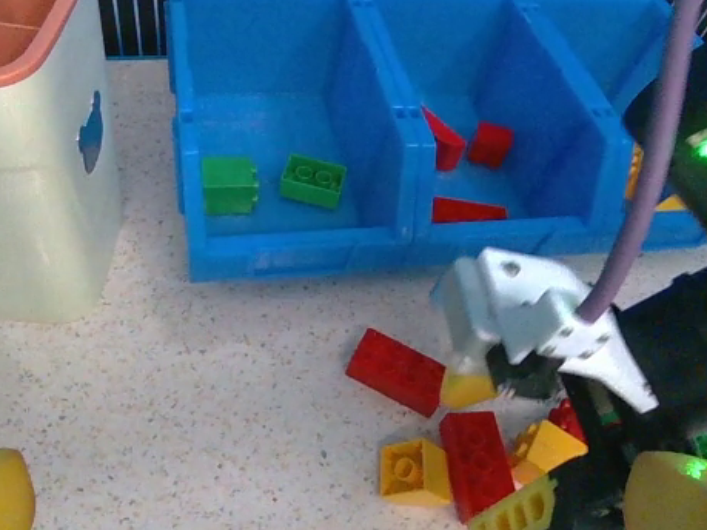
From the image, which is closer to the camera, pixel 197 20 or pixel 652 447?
pixel 652 447

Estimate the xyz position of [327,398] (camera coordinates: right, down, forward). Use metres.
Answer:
(-0.018, 0.088, 0.397)

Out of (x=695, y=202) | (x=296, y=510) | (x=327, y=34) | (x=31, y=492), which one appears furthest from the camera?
(x=327, y=34)

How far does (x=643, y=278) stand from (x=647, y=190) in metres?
0.377

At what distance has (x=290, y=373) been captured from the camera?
402mm

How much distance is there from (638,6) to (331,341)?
435 mm

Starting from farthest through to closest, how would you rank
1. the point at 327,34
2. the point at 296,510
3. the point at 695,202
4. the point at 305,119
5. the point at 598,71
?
the point at 598,71, the point at 305,119, the point at 327,34, the point at 296,510, the point at 695,202

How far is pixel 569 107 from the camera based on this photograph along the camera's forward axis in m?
0.469

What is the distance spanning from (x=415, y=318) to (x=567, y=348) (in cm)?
24.7

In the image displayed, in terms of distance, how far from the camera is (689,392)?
227 millimetres

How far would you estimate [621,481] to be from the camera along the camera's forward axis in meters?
0.223

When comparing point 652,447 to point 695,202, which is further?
point 652,447

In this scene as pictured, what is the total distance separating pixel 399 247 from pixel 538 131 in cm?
18.3

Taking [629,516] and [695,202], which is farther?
[695,202]

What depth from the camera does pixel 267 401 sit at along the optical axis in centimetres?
38.7

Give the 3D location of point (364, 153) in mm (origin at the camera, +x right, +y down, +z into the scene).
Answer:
(8, -86, 465)

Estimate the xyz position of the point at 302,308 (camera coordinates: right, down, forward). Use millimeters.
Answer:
(-37, 32, 434)

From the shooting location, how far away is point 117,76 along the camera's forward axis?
21.59 inches

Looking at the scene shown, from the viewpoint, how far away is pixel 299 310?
0.434m

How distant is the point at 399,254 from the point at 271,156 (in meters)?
0.160

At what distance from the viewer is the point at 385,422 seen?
395mm

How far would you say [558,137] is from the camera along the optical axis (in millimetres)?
483

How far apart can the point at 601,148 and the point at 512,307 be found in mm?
274
